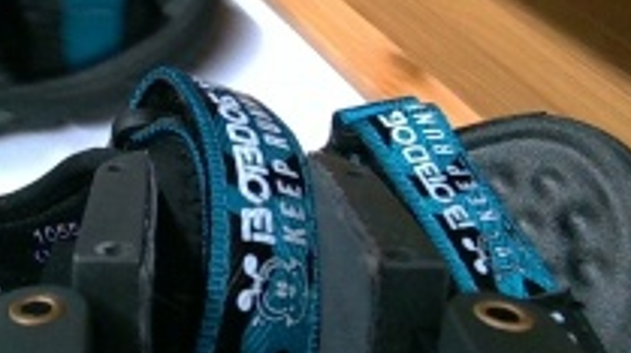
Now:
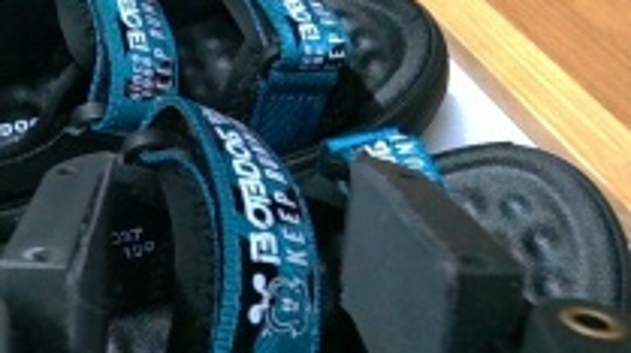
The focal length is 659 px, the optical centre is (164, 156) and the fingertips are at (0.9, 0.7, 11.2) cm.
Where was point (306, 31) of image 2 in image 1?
out of view
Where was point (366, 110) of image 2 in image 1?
[160, 21]
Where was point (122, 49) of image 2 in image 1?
out of view
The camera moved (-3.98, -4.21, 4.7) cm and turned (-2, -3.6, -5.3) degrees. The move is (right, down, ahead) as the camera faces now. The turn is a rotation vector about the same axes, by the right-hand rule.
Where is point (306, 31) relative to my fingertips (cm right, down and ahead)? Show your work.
In image 1: out of view, so can't triangulate
Depth by eye ~ 16.1 cm
Right of the camera = (x - centre x) * depth / focal length = (306 - 164) * 16.1 / 659 = 3.5 cm
Down from the camera = (y - centre y) * depth / focal length = (31 - 156) * 16.1 / 659 = -3.1 cm
Offset = (right, down, depth) - fingertips = (3.5, -3.1, 16.1) - (0.9, 0.7, 11.2) = (2.6, -3.8, 4.9) cm
Between the fingers? no
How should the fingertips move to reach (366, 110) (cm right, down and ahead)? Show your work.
In image 1: (160, 21)
Lens distortion: small
Corrected for the turn = (160, 21) rotated by (2, 3.6, 5.3) degrees = (215, -1)
Disparity in x = 215 - 366 = -151 px
Pixels from centre = 215 - 164 = 51 px
Depth = (focal length * move right - pixels from centre * move ahead) / disparity = (659 * (-3.98) - 51 * 4.7) / (-151) = (-2622.82 - 239.7) / (-151) = -2862.52 / (-151) = 19.0 cm
Right of the camera = (x - centre x) * depth / focal length = (366 - 164) * 19.0 / 659 = 5.8 cm
Down from the camera = (y - centre y) * depth / focal length = (110 - 156) * 19.0 / 659 = -1.3 cm
Offset = (right, down, depth) - fingertips = (5.8, -1.3, 19.0) - (0.9, 0.7, 11.2) = (4.9, -2.0, 7.8) cm
Between the fingers? no
